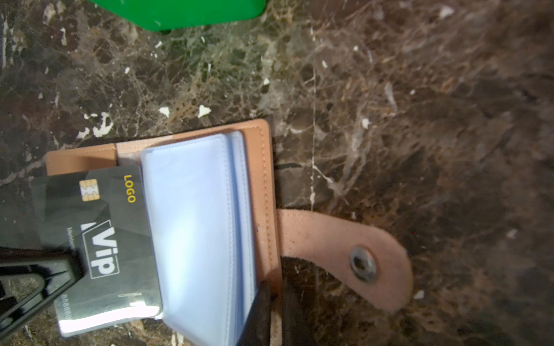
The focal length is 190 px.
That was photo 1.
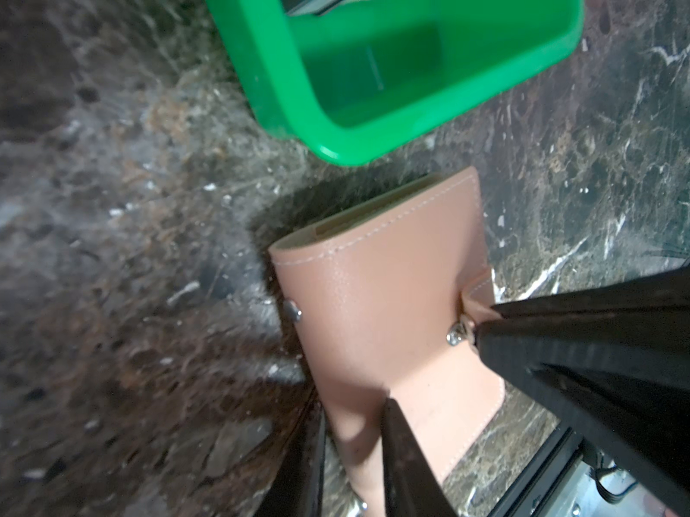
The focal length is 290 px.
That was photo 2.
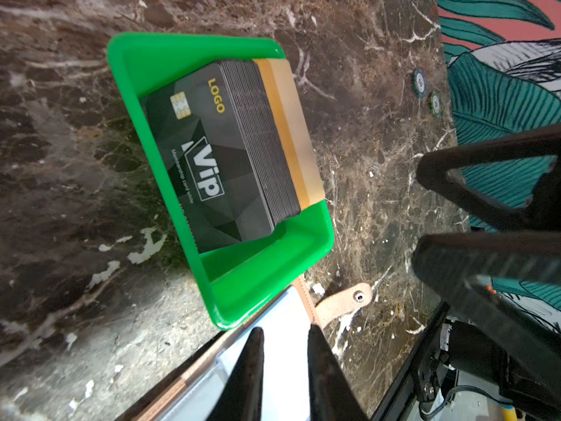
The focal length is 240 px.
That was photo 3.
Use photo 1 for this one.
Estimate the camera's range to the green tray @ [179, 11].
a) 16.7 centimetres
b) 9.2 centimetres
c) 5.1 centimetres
b
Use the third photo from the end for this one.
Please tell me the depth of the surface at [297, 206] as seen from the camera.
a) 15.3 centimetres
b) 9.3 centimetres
b
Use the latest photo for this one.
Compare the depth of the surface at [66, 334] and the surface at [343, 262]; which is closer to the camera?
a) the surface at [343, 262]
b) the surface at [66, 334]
b
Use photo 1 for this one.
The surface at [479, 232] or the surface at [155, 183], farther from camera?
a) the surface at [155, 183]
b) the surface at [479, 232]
a
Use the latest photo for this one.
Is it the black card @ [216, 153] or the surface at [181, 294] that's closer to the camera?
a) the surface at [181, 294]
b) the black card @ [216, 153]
b
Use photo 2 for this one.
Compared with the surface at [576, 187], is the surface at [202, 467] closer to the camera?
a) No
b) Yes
b
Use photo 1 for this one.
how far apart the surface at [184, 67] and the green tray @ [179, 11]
2.4 centimetres.
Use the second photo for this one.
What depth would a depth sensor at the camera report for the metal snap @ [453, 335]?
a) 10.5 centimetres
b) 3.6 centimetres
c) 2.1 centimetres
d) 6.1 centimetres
a
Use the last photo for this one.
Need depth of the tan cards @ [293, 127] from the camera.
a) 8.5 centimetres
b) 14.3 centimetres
b
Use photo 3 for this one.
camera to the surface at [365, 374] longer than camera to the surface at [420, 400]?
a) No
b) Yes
a
